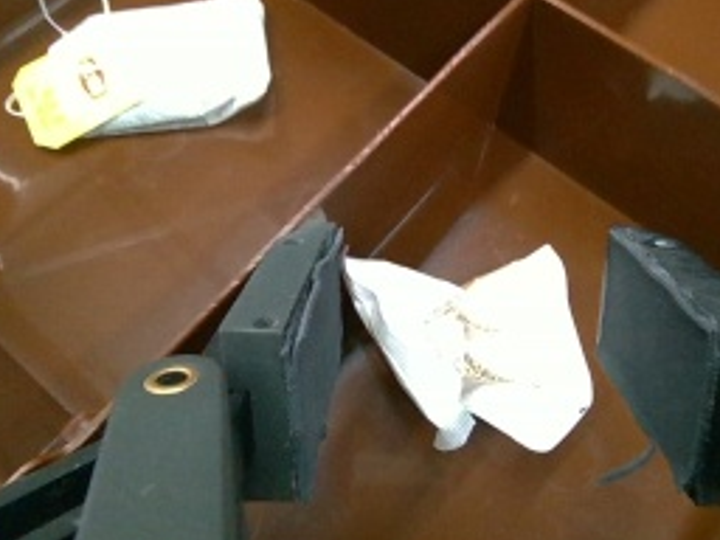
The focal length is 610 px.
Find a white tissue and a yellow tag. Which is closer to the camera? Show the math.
White tissue: at (479, 341), depth ~ 11.1 cm
Yellow tag: at (74, 97), depth ~ 15.5 cm
Compare the depths: 11.1 < 15.5
Closer to the camera: white tissue
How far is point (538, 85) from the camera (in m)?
0.144
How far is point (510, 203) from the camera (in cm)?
15.7
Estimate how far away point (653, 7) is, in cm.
18.6
